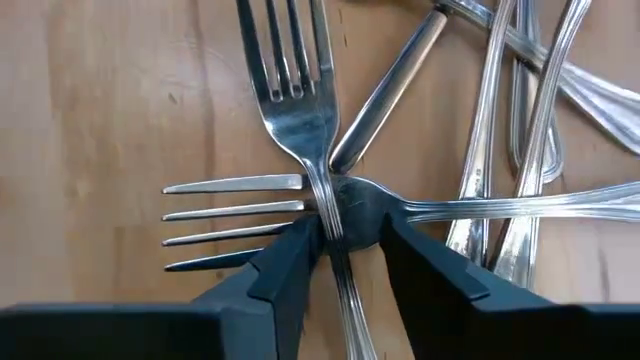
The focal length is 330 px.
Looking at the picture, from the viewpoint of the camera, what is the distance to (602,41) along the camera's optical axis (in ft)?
0.299

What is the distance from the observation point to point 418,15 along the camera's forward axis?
0.088 meters

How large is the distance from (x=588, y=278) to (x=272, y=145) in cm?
10.5

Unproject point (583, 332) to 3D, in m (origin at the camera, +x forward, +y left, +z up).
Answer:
(0.036, -0.030, -0.017)

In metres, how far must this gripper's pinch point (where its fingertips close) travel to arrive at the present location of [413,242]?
0.029

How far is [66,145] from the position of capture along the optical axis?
0.078m

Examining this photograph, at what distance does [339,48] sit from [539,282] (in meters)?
0.092

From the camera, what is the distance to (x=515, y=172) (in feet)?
0.301

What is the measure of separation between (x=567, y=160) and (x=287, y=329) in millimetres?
91

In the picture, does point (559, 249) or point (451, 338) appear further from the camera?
point (559, 249)

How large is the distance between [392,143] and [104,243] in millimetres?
76

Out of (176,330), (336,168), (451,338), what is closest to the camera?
(176,330)

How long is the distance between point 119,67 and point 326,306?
80 mm

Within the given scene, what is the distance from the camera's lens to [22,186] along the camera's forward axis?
0.078m

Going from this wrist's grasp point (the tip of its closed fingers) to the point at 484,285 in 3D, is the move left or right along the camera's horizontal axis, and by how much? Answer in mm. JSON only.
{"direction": "right", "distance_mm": 22}

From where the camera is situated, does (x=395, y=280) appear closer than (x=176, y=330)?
No

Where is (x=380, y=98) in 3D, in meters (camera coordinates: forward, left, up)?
(0.085, -0.016, 0.022)

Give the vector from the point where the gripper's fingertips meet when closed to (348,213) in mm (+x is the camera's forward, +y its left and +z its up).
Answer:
(-22, 3, 10)

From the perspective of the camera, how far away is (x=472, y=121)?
8.9cm

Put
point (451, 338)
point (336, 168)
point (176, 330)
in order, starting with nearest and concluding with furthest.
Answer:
point (176, 330) → point (451, 338) → point (336, 168)

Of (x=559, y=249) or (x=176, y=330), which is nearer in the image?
(x=176, y=330)

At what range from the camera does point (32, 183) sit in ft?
0.258

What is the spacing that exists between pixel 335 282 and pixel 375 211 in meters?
0.022

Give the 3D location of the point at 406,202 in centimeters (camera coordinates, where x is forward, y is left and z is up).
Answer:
(8.8, -2.4, -0.6)

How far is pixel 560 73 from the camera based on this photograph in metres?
0.090

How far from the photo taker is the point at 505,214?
8.8 cm
